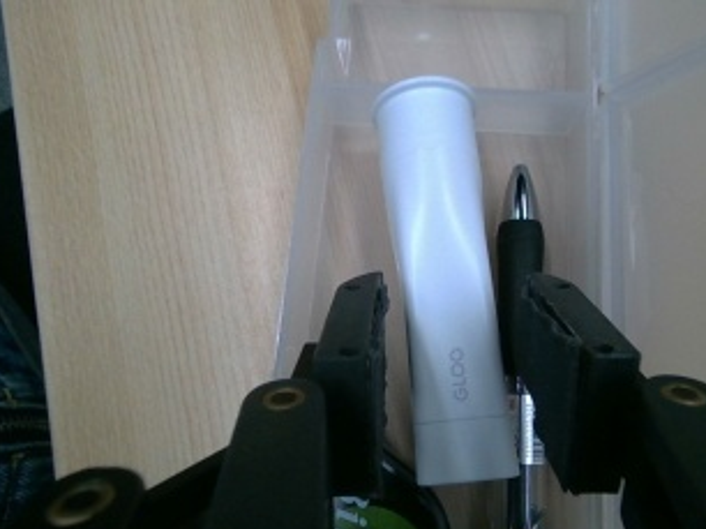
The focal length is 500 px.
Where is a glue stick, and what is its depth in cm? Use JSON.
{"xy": [444, 287], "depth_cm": 9.8}
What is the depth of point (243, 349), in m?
0.132
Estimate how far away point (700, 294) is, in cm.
13.1
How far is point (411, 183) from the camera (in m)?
0.117
